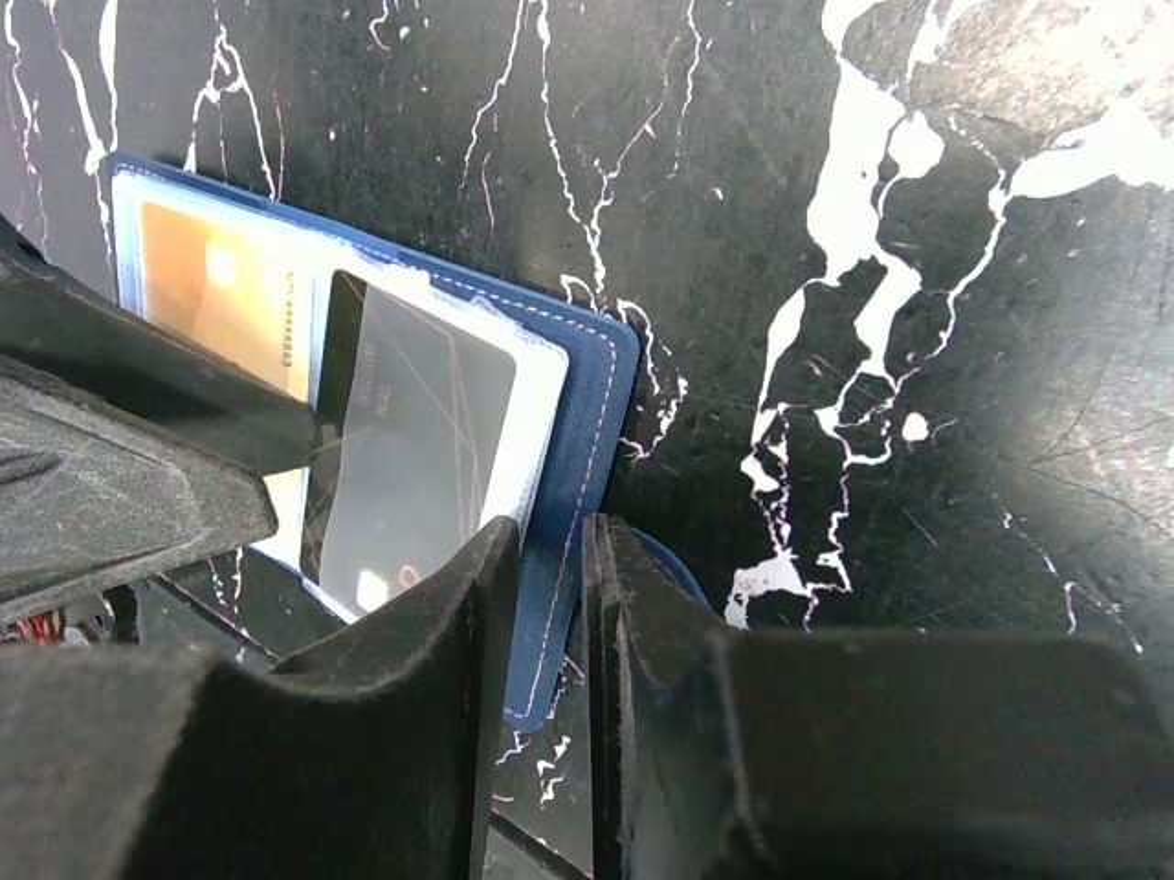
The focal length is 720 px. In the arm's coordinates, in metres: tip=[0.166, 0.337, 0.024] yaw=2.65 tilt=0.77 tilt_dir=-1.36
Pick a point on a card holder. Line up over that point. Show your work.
Card holder: at (582, 395)
Where the gripper would land: (558, 522)
Error right in the picture ~ 0.005 m
Error up in the picture ~ 0.027 m
Picture right, in the arm's axes = (cos(yaw), sin(yaw)) = (cos(2.65), sin(2.65)) = (-0.882, 0.472)
Picture up, in the arm's axes = (-sin(yaw), cos(yaw)) = (-0.472, -0.882)
Move = error right * picture right + error up * picture up = 0.005 * (-0.882, 0.472) + 0.027 * (-0.472, -0.882) = (-0.017, -0.021) m
Goal = tip + move = (0.166, 0.337) + (-0.017, -0.021) = (0.149, 0.316) m
Distance to move = sqrt((-0.017)**2 + (-0.021)**2) = 0.027 m
Lined up already (within 0.02 m)? 0.027 >= 0.02, so no
